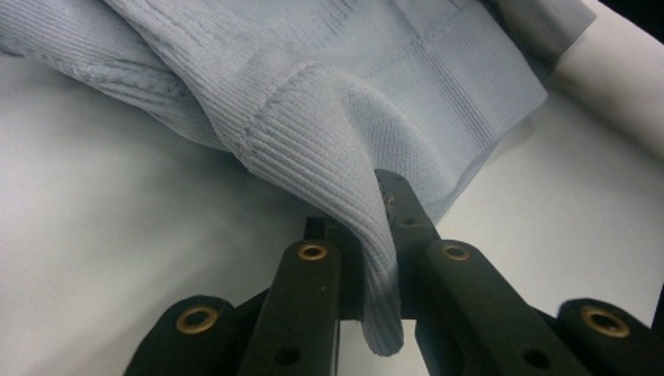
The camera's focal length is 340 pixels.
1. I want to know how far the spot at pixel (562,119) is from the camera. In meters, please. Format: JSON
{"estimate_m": 0.196}
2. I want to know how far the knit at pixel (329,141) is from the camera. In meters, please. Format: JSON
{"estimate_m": 0.083}
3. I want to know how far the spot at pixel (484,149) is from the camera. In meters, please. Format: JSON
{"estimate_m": 0.162}
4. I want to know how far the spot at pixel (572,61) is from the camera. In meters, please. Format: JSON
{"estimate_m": 0.225}
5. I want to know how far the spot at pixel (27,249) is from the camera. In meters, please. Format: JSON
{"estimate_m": 0.098}
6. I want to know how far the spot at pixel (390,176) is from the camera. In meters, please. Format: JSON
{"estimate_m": 0.116}
